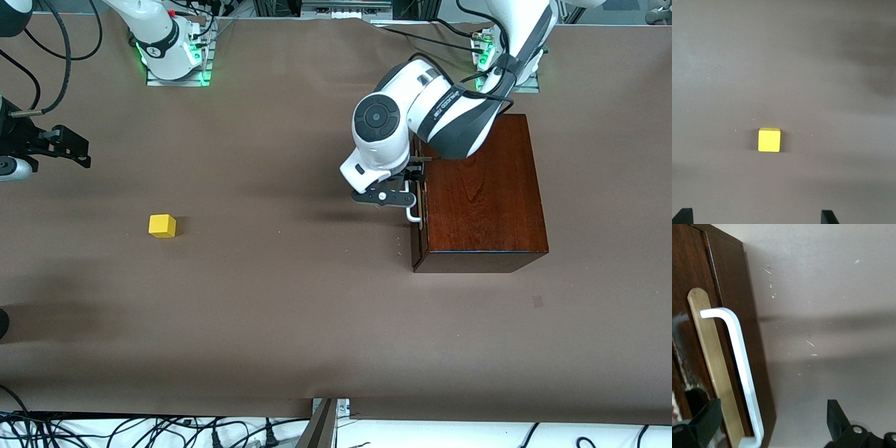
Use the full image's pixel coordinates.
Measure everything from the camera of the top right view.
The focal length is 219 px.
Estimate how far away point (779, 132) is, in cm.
49.6
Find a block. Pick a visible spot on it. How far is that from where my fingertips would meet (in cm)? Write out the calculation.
Where the fingertips would meet: at (759, 215), depth ≈ 16.4 cm
Block: at (769, 140), depth ≈ 49.8 cm
Ahead = object depth - fingertip depth = 49.8 - 16.4 = 33.4 cm
Right of the fingertips ≈ 0.2 cm
Down from the fingertips ≈ -5.0 cm
Total distance = sqrt(ahead^2 + right^2 + down^2) = sqrt(33.4^2 + 0.2^2 + (-5.0)^2) = 33.8 cm
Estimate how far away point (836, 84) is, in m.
0.52
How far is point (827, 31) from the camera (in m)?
0.50
